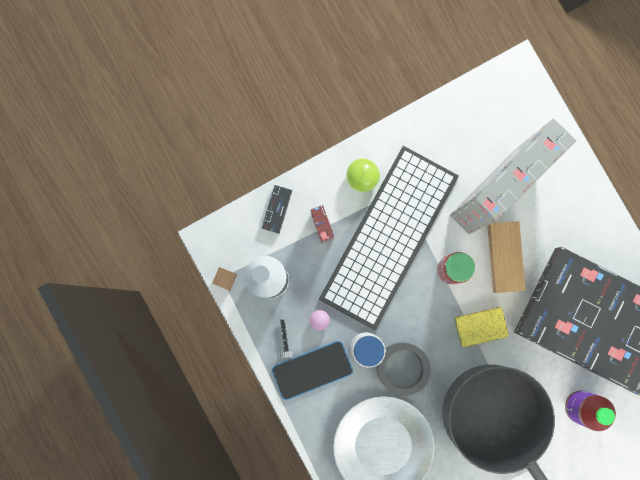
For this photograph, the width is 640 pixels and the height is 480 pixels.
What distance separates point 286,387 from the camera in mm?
1830

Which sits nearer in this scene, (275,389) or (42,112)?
(275,389)

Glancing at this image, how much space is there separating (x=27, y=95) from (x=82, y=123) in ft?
0.582

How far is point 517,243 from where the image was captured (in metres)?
1.825

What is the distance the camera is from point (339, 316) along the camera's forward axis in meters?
1.849

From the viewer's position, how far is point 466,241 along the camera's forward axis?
1.860 m

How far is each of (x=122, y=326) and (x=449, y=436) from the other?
0.801m

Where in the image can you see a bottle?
[266, 277]

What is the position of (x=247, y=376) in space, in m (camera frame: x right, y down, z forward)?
(-0.201, 0.379, 2.541)

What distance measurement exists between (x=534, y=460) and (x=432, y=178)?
0.583 meters

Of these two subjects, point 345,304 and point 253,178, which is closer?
point 345,304

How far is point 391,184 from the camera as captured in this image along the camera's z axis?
185.5 cm

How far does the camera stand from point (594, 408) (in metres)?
1.701

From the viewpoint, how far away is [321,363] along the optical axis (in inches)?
72.20

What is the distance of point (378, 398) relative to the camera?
5.948 feet

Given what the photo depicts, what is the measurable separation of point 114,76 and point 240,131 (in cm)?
39.3

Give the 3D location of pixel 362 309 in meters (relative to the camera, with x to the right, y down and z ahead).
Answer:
(0.085, 0.139, 1.833)
